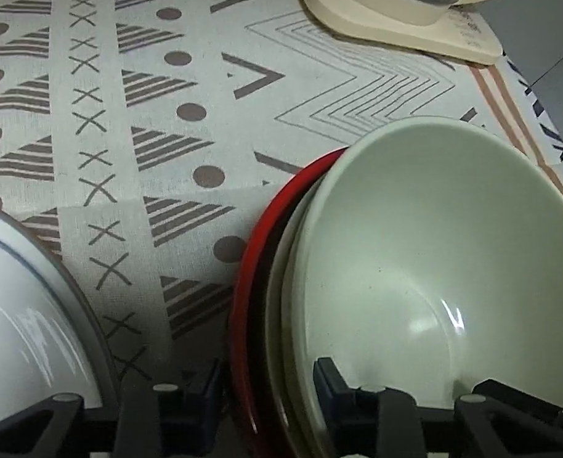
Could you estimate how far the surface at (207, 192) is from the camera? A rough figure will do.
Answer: 25 cm
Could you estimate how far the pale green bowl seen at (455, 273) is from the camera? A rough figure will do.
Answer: 20 cm
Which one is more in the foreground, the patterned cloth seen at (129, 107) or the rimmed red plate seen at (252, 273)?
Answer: the rimmed red plate
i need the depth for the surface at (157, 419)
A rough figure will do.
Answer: 8 cm
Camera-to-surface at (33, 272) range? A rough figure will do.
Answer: 16 cm
